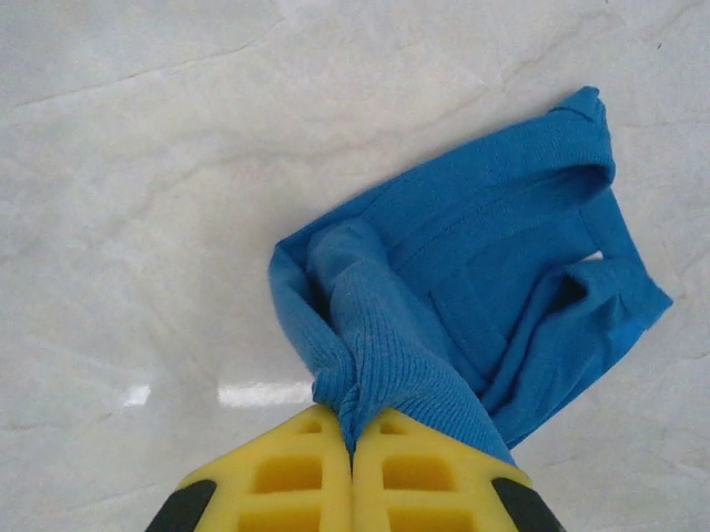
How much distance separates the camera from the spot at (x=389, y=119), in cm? 21.4
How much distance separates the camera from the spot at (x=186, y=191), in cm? 20.3
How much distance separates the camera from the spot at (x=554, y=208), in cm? 24.1
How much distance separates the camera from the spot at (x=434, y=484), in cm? 7.2
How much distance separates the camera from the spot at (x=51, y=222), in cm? 19.4
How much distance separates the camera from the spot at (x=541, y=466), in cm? 29.7
